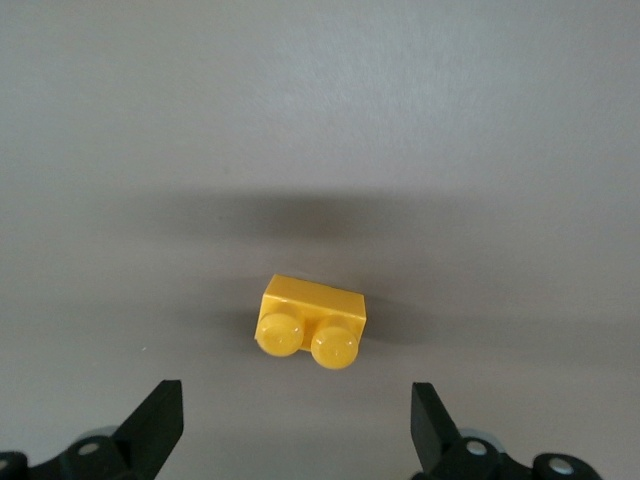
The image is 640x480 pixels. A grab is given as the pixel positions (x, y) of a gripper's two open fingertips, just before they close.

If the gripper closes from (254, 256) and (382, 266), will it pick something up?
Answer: No

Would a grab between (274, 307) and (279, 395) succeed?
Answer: No

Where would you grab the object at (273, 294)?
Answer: [[249, 317], [378, 313]]

